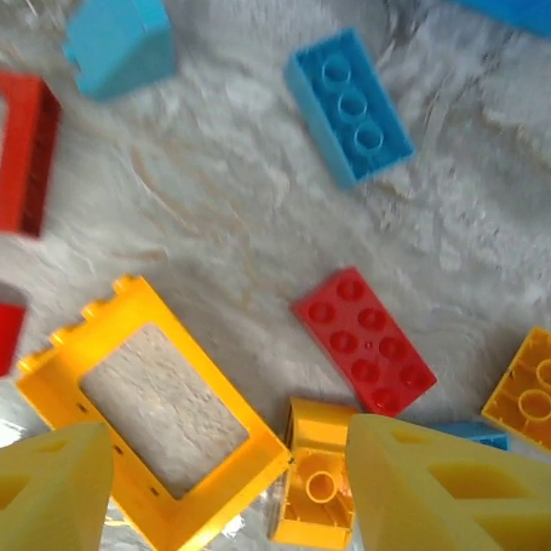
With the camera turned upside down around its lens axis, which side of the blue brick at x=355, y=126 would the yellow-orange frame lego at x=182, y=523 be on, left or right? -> Right.
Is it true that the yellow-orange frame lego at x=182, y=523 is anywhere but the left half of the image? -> No.
